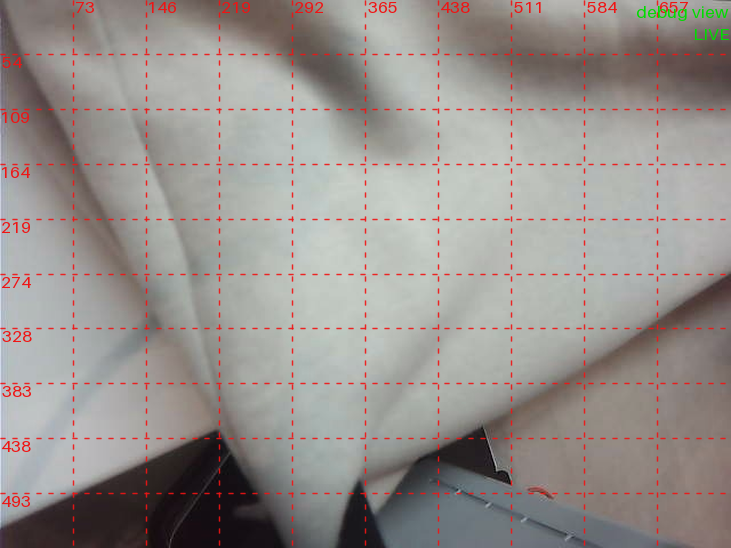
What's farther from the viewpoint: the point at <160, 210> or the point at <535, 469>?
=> point at <535, 469>
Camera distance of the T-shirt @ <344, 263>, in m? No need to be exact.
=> 0.12
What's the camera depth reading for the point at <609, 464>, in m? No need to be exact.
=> 1.14
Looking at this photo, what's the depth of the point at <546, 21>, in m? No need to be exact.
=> 0.15
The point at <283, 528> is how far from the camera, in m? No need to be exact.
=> 0.08
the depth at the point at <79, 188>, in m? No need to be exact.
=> 0.11
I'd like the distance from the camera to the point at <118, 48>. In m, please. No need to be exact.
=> 0.11
